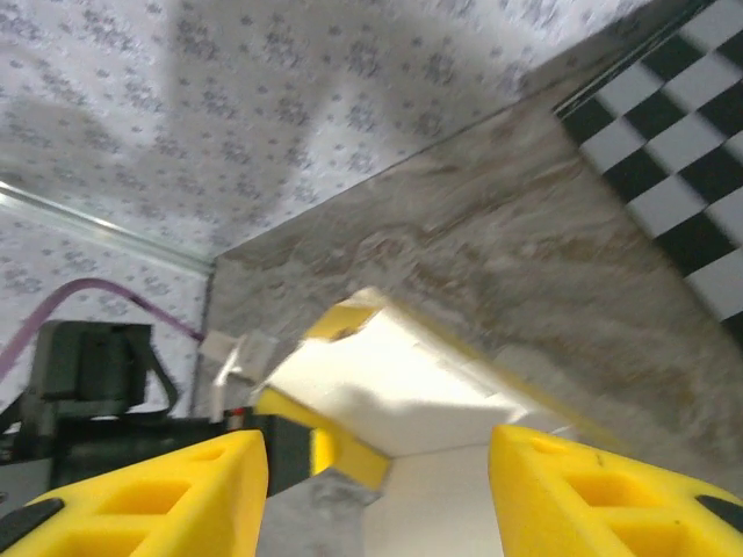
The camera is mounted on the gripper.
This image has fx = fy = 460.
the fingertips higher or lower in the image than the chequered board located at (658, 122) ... lower
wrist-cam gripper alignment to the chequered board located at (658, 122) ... 24.7cm to the right, 2.9cm up
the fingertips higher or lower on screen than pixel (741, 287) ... lower
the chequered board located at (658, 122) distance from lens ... 38.7cm
